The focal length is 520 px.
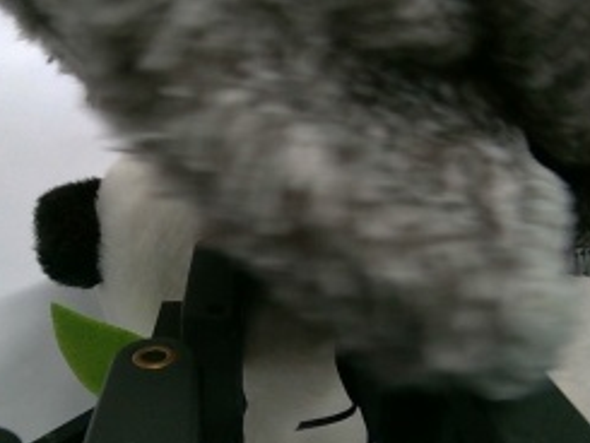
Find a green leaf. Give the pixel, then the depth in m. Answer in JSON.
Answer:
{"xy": [87, 347], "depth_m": 0.120}

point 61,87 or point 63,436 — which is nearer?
point 63,436

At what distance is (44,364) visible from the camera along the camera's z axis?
147 millimetres

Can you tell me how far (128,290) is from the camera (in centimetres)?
12.4

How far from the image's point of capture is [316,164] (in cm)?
6.3

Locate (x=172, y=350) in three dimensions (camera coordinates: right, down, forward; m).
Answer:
(-0.017, 0.018, 0.070)

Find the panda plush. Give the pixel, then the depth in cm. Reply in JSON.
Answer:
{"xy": [148, 234], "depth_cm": 11.8}

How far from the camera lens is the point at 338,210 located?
6.2 cm

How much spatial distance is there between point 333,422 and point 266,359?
1.7cm

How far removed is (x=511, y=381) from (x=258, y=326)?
0.140 ft

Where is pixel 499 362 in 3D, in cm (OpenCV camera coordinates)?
(2.5, 1.7, 6.5)

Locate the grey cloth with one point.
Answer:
(362, 116)

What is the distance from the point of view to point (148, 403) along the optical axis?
59 mm

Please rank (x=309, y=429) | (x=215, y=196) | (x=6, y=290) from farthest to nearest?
1. (x=6, y=290)
2. (x=309, y=429)
3. (x=215, y=196)

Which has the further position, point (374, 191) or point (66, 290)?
point (66, 290)

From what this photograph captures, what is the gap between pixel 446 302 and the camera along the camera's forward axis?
63mm

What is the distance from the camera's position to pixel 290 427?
95 millimetres

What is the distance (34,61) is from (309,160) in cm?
21.3

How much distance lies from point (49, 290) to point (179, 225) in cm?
7.4

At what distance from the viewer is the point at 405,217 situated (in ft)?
0.21
